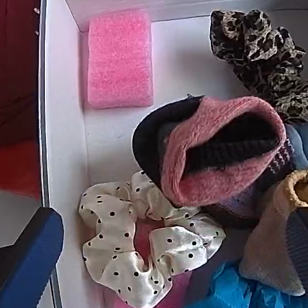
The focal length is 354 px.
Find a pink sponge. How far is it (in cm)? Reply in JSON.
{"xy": [121, 59], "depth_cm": 25.4}
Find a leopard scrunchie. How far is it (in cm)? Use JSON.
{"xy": [269, 65], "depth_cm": 22.6}
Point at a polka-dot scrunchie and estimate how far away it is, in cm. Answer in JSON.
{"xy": [143, 246], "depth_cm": 19.8}
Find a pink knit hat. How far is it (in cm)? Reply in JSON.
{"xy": [217, 148], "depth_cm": 16.0}
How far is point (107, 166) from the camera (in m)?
0.255
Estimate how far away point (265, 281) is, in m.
0.196
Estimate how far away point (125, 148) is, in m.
0.258
